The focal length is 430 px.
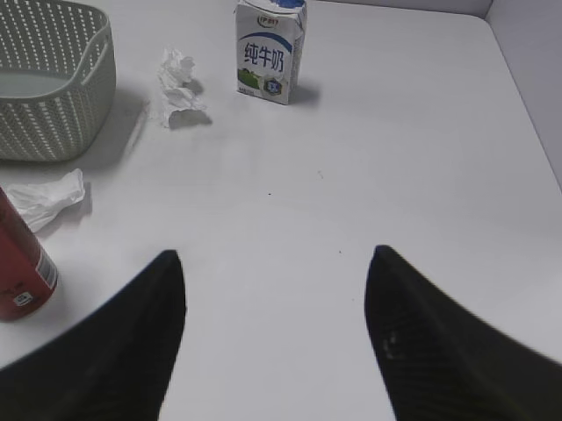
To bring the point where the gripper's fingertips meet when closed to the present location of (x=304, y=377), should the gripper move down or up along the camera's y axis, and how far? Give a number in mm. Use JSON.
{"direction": "down", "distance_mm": 104}

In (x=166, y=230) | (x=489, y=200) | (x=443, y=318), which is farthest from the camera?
(x=489, y=200)

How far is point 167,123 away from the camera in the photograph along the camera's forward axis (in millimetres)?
458

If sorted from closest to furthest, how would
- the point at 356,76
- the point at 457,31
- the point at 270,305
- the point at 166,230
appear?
the point at 270,305
the point at 166,230
the point at 356,76
the point at 457,31

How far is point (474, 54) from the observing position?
22.81 inches

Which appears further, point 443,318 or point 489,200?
point 489,200

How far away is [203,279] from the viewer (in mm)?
351

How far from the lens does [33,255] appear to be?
300 mm

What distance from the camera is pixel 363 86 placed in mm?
525

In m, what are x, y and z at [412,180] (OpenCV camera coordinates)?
(0.129, -0.014, 0.431)

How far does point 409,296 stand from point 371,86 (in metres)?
0.468

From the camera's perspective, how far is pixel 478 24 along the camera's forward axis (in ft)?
2.064

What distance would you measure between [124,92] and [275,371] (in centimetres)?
34.9

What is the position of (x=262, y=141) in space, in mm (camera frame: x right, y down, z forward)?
(-21, -56, 455)

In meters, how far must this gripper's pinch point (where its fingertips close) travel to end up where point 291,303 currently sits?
0.229

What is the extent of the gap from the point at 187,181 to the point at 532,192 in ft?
1.113

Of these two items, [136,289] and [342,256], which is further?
[342,256]

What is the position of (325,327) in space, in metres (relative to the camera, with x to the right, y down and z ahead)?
(0.032, 0.102, 0.331)

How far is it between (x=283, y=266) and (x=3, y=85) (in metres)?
0.377

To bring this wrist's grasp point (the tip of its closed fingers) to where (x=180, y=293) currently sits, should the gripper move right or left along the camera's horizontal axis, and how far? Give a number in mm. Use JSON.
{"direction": "left", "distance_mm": 26}

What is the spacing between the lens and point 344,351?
320mm

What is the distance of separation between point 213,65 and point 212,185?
19.3 cm

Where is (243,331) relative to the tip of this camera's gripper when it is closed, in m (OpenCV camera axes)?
(-0.028, 0.078, 0.204)

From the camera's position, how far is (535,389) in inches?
2.31

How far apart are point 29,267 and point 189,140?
7.87 inches

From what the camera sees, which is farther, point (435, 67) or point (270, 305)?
point (435, 67)

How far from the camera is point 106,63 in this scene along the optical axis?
419mm
